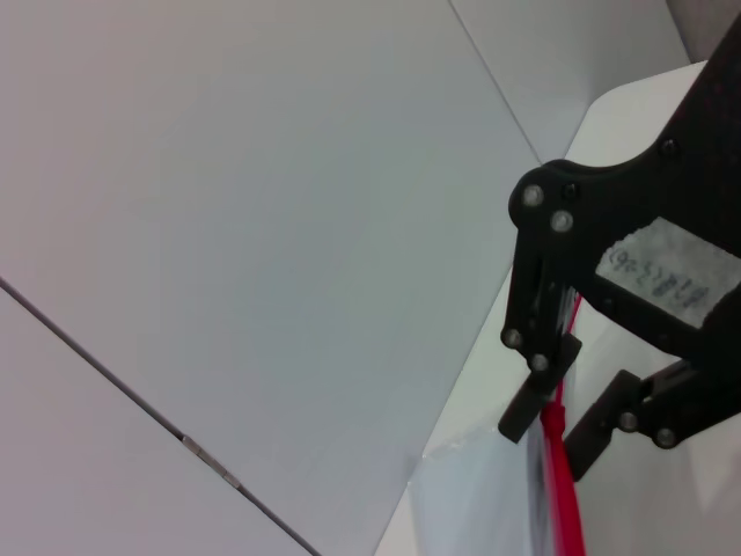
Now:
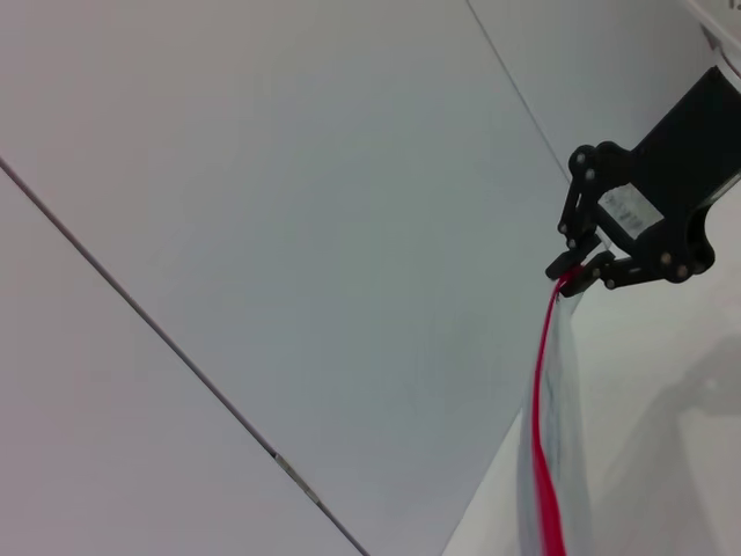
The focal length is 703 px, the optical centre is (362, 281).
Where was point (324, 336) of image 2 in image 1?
[236, 292]
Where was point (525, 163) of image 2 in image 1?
[461, 85]
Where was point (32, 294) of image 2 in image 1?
out of view
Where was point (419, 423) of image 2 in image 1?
[355, 384]
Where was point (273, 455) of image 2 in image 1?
[180, 438]
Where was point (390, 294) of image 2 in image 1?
[314, 239]
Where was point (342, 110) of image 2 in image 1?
[242, 18]
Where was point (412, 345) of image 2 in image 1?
[343, 297]
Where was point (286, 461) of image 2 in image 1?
[197, 443]
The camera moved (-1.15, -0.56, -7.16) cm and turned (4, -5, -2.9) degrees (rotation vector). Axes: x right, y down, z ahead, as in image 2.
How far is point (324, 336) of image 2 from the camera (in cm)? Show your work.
Match in image 1: (236, 292)
Lens distortion: small
Corrected for the turn = (236, 292) rotated by (-4, 5, 2.9) degrees = (297, 336)
Shift in x = 297 − 324 = -27 px
Pixels from centre = 297 − 362 = -65 px
Depth = (focal length × move right − pixels from centre × move ahead) / shift = (703 × (-1.15) − (-65) × (-7.16)) / (-27) = (-808.45 − 465.4) / (-27) = -1273.85 / (-27) = 47.2 cm
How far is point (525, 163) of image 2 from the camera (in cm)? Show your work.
Match in image 1: (461, 85)
Lens distortion: small
Corrected for the turn = (461, 85) rotated by (-4, 5, 2.9) degrees = (531, 141)
Shift in y = 141 − 163 = -22 px
Pixels from centre = 141 − 281 = -140 px
Depth = (focal length × move down − pixels from centre × move ahead) / shift = (703 × (-0.56) − (-140) × (-7.16)) / (-22) = (-393.68 − 1002.4) / (-22) = -1396.08 / (-22) = 63.5 cm
